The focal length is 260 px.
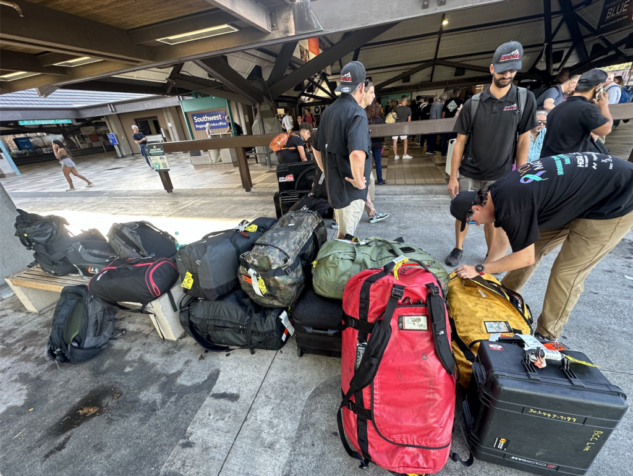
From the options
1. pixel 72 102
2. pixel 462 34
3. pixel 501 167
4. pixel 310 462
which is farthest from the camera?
pixel 72 102

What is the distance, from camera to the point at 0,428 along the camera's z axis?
170cm

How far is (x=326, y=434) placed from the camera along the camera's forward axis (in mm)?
1468

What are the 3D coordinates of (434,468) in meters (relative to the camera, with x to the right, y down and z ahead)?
(0.54, 1.07, 1.19)

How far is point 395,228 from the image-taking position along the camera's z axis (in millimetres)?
3721

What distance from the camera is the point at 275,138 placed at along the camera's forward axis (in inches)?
189

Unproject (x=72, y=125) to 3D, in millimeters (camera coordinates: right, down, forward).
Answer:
(-21535, -9883, 22656)

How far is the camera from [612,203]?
142cm

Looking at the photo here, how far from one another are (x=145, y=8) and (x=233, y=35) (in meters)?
0.86

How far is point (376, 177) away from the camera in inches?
231

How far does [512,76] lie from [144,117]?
22.1 m

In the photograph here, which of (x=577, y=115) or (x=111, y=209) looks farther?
(x=111, y=209)

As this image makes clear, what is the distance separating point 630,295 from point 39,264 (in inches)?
222

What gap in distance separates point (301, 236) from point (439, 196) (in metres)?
3.72

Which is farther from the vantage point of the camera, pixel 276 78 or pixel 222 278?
pixel 276 78

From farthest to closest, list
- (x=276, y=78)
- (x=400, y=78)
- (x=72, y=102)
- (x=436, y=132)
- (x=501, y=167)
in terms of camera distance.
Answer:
(x=72, y=102) → (x=400, y=78) → (x=276, y=78) → (x=436, y=132) → (x=501, y=167)

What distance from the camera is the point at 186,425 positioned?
1.59 m

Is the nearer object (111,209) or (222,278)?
(222,278)

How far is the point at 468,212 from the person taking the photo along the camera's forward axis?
1754 millimetres

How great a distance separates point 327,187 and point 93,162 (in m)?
22.6

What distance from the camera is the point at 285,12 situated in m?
2.59

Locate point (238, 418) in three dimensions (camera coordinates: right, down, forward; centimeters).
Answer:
(-48, 112, 160)

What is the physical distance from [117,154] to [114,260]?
23820 millimetres
